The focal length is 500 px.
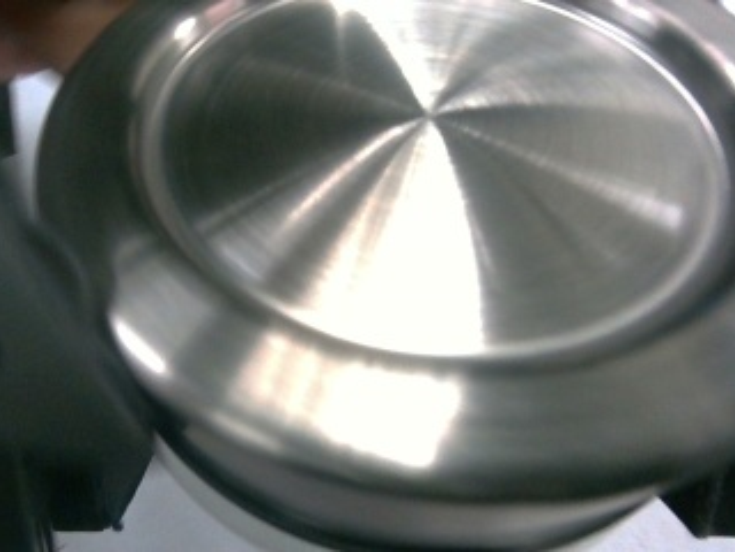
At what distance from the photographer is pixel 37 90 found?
0.312 metres

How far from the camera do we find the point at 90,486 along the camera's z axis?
0.071 metres

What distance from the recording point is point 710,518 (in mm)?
85

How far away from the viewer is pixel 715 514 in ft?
0.276
